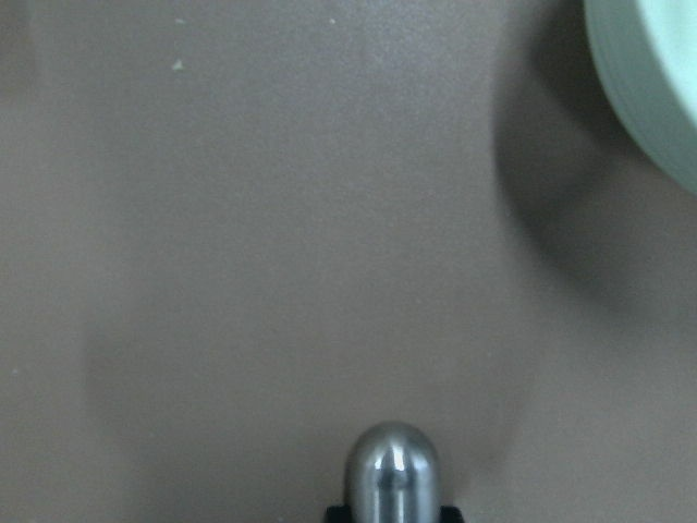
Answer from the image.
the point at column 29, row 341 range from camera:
14.8 cm.
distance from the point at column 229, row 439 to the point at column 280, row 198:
7.4 cm.
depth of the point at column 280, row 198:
15.0 cm.
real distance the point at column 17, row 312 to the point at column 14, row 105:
6.1 cm.
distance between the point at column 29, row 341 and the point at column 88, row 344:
1.7 cm.
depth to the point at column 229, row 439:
15.1 cm.
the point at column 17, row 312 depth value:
14.8 cm.
